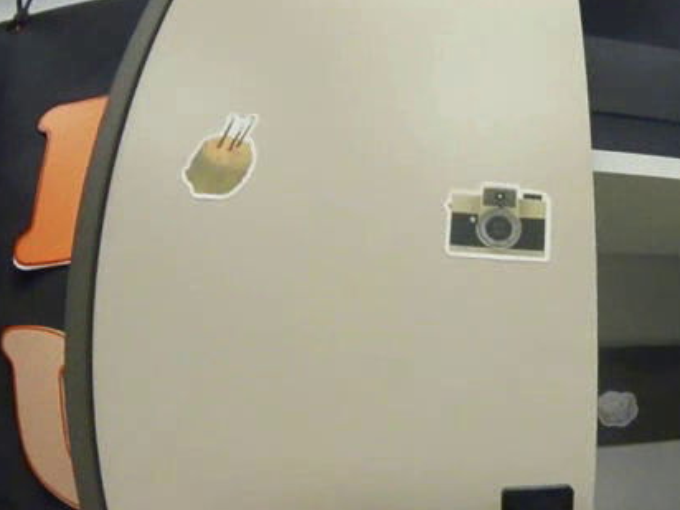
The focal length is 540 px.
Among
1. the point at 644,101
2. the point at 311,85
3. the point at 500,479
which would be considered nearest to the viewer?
the point at 500,479

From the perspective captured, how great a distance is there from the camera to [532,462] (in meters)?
0.213

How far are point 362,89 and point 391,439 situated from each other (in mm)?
198

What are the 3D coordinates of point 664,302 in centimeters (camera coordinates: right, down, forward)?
(31.9, 5.2, 45.0)

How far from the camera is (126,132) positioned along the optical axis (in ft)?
0.933

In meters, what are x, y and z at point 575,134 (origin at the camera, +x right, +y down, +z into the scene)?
(0.115, -0.072, 0.242)

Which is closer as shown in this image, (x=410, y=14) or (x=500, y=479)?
(x=500, y=479)

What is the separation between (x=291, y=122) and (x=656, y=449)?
48.0cm

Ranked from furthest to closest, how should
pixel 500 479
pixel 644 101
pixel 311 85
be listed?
pixel 644 101
pixel 311 85
pixel 500 479

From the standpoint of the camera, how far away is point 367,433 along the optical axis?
23.0cm

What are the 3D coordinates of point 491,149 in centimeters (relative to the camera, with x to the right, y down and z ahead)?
(7.2, -6.0, 24.8)

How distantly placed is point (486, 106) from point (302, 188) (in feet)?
0.339

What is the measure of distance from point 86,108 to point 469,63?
0.716m

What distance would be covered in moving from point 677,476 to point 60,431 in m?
0.807

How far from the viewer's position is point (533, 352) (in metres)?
0.224

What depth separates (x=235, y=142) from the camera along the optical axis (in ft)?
0.888

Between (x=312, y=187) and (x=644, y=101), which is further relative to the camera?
(x=644, y=101)

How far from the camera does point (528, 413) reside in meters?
0.219

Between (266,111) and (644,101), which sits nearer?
(266,111)

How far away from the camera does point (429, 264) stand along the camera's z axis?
0.241 m

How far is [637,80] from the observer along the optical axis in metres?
0.398

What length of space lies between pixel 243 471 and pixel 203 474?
0.88 inches

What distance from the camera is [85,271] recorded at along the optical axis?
0.879ft
